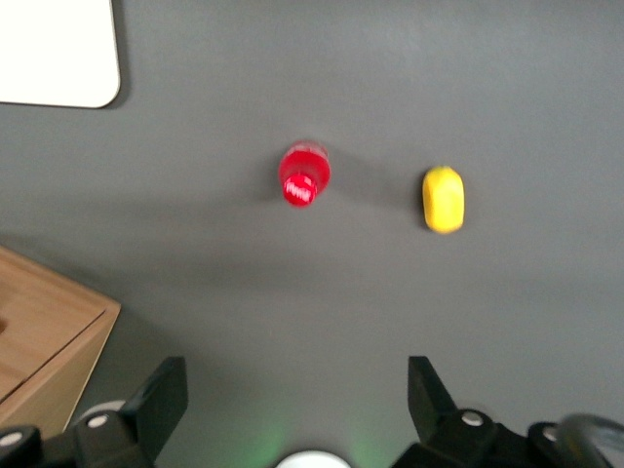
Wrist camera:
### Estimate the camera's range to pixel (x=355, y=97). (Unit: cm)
44.7

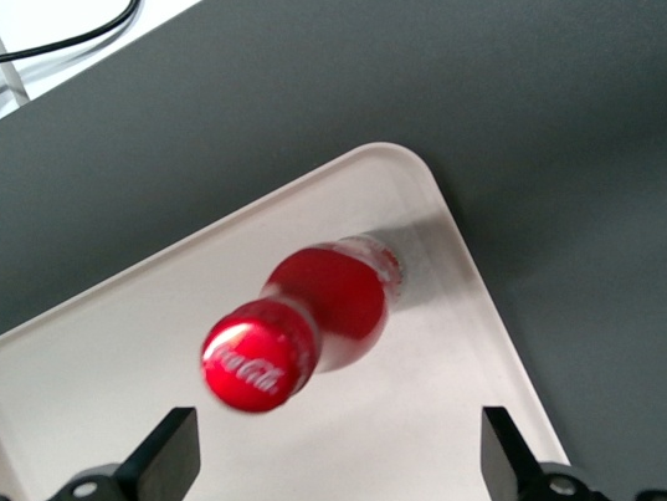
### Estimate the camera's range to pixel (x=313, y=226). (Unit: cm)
30.0

